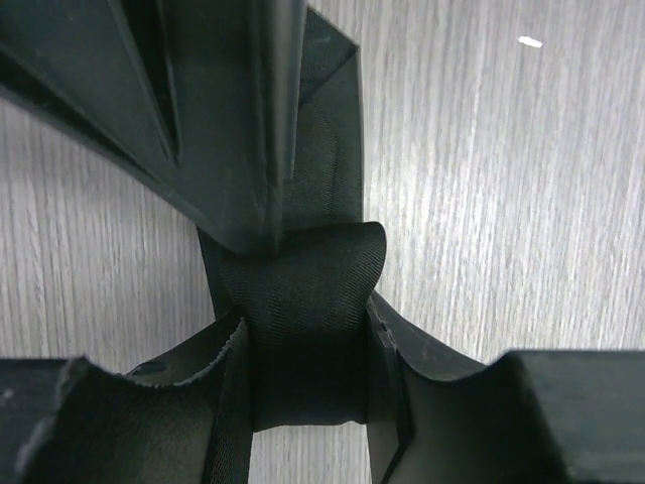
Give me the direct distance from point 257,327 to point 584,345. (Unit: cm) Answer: 14.4 centimetres
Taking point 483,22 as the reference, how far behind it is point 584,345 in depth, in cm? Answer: 2.3 centimetres
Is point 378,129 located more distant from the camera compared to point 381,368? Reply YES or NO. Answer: YES
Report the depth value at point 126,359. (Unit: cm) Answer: 15.9 centimetres
